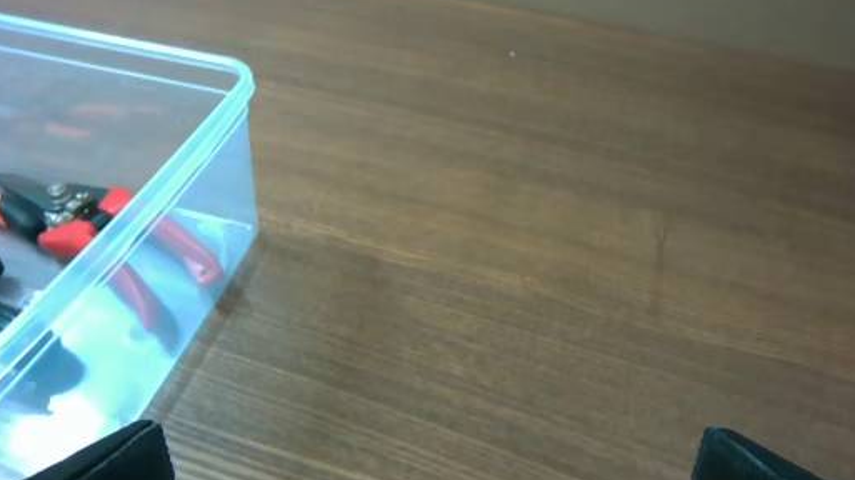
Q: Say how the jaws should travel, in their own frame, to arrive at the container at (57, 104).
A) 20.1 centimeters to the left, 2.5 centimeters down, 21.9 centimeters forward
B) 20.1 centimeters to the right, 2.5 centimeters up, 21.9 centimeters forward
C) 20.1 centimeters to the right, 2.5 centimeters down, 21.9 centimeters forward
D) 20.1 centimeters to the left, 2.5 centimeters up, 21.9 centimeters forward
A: D
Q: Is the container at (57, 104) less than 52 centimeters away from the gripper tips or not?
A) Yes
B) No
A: A
